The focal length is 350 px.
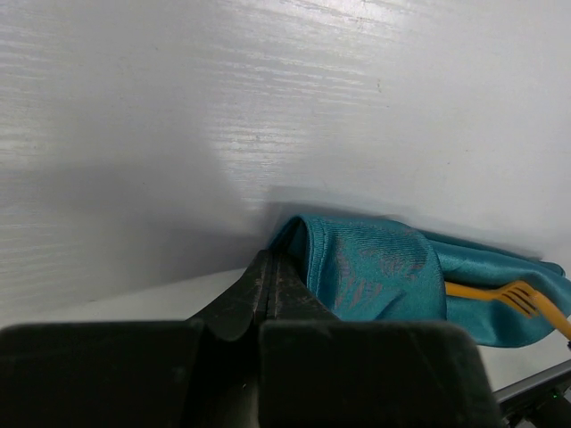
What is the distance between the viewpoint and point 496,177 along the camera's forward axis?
18.7 centimetres

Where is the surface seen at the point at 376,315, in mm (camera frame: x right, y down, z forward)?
(43, 47, 169)

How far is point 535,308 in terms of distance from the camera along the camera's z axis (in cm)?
23.1

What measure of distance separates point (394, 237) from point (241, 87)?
0.310ft

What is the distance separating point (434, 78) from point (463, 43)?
0.016m

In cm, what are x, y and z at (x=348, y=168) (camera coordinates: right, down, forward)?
(2.4, -2.1, 14.1)

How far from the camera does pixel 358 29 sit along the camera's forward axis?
0.111 m

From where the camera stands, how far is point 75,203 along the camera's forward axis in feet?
0.346

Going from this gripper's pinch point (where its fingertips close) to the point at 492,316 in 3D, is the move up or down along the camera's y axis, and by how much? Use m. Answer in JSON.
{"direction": "down", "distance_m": 0.053}

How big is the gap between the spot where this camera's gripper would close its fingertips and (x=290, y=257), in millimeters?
12

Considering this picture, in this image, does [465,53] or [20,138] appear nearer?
[20,138]

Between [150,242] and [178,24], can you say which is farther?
[150,242]

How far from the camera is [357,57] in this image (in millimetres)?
116

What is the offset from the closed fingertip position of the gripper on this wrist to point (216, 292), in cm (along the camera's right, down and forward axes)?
(-2.5, 1.5, 0.0)

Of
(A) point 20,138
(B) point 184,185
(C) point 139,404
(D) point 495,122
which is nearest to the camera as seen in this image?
(C) point 139,404

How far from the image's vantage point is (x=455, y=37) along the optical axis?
0.418ft

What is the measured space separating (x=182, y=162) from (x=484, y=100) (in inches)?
5.14

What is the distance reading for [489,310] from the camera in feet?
0.789

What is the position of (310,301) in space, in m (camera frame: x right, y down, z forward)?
(0.006, 0.021, 0.090)

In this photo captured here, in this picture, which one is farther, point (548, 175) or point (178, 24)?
point (548, 175)

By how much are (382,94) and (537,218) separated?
0.568 feet

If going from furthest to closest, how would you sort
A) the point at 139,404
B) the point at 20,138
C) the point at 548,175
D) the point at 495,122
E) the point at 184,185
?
the point at 548,175
the point at 495,122
the point at 184,185
the point at 20,138
the point at 139,404

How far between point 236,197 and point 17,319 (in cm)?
8.6

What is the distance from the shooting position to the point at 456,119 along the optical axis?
0.495 feet

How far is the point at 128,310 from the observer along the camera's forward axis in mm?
136

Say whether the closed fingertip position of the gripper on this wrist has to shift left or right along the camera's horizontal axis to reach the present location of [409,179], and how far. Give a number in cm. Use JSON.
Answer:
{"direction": "right", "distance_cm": 6.2}

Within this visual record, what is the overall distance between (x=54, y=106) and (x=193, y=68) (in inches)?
1.47
